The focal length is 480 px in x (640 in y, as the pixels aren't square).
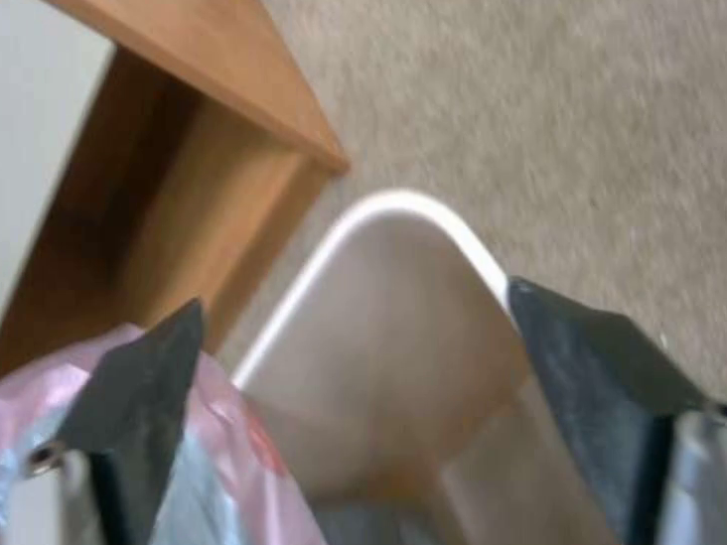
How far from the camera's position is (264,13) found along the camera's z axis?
704 mm

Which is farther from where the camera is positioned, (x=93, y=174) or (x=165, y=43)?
(x=93, y=174)

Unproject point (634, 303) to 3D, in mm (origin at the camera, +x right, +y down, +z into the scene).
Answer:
(209, 18, 395)

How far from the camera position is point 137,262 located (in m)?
0.70

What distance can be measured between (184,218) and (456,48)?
383 millimetres

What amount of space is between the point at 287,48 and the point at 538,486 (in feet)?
1.72

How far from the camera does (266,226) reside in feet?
1.92

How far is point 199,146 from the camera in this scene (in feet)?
2.11

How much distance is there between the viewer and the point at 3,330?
0.56m

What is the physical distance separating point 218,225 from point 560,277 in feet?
1.29

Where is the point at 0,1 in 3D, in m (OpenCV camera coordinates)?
(-0.242, -0.136, 0.299)

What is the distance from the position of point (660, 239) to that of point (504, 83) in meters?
0.18

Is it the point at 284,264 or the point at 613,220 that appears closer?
the point at 613,220

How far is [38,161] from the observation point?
1.248 ft

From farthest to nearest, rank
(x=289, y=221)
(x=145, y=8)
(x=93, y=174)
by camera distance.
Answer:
(x=93, y=174) > (x=289, y=221) > (x=145, y=8)

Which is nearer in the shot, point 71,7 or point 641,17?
point 71,7

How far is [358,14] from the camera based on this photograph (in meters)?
0.61

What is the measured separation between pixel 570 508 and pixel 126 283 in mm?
619

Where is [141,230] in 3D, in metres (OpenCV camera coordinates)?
(-0.333, -0.047, 0.699)

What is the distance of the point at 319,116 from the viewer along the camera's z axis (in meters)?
0.59

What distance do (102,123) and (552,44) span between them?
61.3 cm

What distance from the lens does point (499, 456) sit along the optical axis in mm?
445

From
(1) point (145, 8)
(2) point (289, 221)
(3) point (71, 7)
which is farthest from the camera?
(2) point (289, 221)
